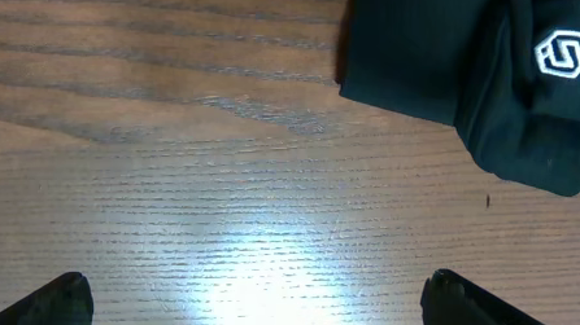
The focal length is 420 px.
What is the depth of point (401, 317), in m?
0.209
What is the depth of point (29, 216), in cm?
18.8
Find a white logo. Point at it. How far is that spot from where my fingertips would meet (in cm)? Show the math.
Where the fingertips would meet: pixel (254, 293), depth ≈ 9.5 cm
White logo: pixel (565, 51), depth ≈ 14.9 cm
Ahead = object depth - fingertip depth = 14.9 - 9.5 = 5.4 cm
Right of the fingertips ≈ 11.0 cm
Down from the fingertips ≈ -6.7 cm
Straight-line distance = √(ahead² + right² + down²) = √(5.4² + 11.0² + (-6.7)²) = 14.0 cm
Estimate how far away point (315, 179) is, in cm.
19.2
